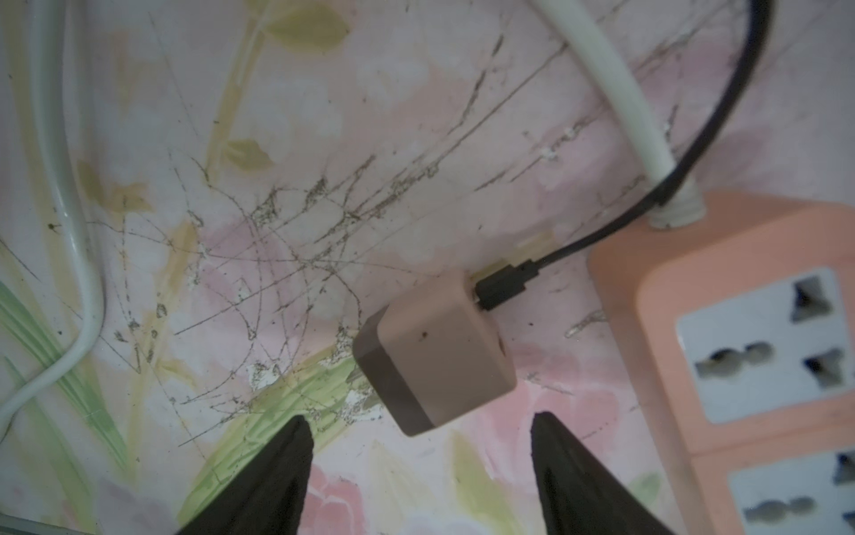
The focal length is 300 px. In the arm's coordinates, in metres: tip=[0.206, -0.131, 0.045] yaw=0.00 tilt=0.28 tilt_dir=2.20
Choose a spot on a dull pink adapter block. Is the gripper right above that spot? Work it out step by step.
Dull pink adapter block: at (722, 294)
Spot straight below the gripper: (426, 409)
Error right in the picture: about 0.076 m
Error up in the picture: about 0.046 m
Picture right, in the arm's axes = (cos(yaw), sin(yaw)) = (cos(0.00), sin(0.00)) = (1.000, 0.000)
Picture up, in the arm's axes = (-sin(yaw), cos(yaw)) = (0.000, 1.000)
Move = error right * picture right + error up * picture up = 0.076 * (1.000, 0.000) + 0.046 * (0.000, 1.000) = (0.076, 0.046) m
Goal = tip + move = (0.206, -0.131) + (0.076, 0.046) = (0.282, -0.085) m
Length of the move = sqrt(0.076^2 + 0.046^2) = 0.089 m
Lined up (within 0.02 m)? 0.089 >= 0.02, so no
